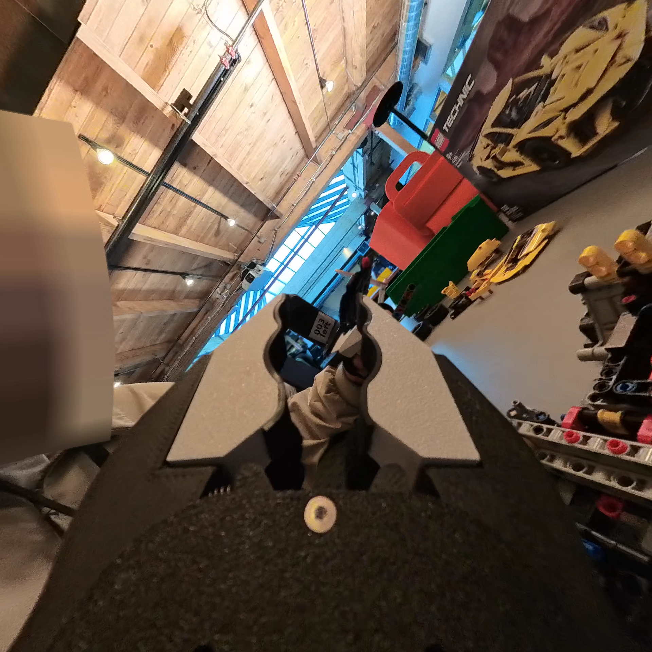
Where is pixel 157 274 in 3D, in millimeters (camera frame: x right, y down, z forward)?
(-2533, -778, 4110)

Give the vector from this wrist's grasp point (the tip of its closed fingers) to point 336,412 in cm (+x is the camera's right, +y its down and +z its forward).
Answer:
(1.6, 14.6, 26.1)

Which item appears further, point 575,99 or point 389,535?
point 575,99

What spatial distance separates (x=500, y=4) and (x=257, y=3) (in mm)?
3035

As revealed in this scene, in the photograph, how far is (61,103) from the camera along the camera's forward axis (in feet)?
6.616

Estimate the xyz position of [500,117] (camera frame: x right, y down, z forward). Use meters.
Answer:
(0.275, -0.327, 0.430)

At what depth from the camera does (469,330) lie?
0.381 metres

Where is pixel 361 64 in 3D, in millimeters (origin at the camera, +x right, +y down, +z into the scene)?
(523, -3853, 4028)

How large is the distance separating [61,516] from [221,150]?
13.572 ft

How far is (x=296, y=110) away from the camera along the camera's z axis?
3671 mm

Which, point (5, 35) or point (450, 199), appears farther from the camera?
point (5, 35)

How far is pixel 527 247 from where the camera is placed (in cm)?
37.9

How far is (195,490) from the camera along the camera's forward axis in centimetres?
5.7

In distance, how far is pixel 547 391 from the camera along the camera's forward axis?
19.0 centimetres

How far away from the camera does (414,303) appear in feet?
2.098

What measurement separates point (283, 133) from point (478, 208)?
4.519 meters

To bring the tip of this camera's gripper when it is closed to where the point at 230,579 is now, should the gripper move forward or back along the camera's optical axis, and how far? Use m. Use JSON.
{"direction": "back", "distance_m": 0.110}

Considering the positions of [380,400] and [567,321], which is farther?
[567,321]

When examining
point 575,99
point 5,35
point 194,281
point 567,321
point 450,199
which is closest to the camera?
point 567,321

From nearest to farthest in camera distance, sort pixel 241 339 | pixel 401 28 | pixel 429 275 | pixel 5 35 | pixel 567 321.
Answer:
pixel 241 339, pixel 567 321, pixel 429 275, pixel 5 35, pixel 401 28

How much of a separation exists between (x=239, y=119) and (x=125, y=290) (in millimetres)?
2732

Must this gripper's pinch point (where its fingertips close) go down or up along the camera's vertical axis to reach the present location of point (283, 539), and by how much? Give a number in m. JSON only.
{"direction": "down", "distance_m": 0.051}

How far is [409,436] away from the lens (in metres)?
0.067

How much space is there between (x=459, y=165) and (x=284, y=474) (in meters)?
0.665

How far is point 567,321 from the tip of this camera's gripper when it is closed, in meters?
0.213

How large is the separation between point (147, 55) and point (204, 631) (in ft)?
11.182

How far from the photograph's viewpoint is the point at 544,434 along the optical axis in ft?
0.436
